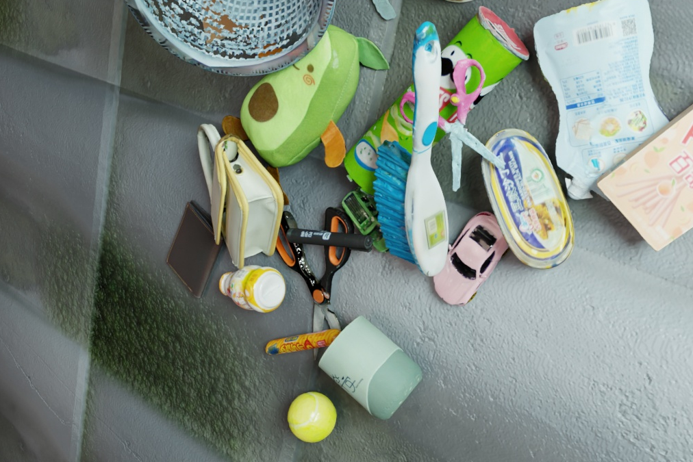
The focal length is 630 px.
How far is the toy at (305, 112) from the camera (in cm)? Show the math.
Edges: (378, 47), (267, 168)
Physical span ≈ 20.4 cm
Span in the image = √((378 − 267)² + (168 − 47)²) = 164 px
Depth = focal length × physical span / span in the image = 630 × 20.4 / 164 = 78.4 cm
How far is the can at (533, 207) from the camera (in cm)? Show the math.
Edges: (501, 130), (555, 267)
Physical span ≈ 15.1 cm
Span in the image = √((555 − 501)² + (267 − 130)²) = 147 px
Depth = focal length × physical span / span in the image = 630 × 15.1 / 147 = 64.7 cm
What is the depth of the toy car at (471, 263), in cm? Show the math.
Edges: (495, 217), (440, 298)
Physical span ≈ 11.0 cm
Span in the image = √((495 − 440)² + (298 − 217)²) = 98 px
Depth = focal length × physical span / span in the image = 630 × 11.0 / 98 = 70.7 cm
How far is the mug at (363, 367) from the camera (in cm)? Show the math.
Edges: (336, 336), (405, 399)
Physical span ≈ 11.6 cm
Span in the image = √((405 − 336)² + (399 − 336)²) = 93 px
Depth = focal length × physical span / span in the image = 630 × 11.6 / 93 = 78.6 cm
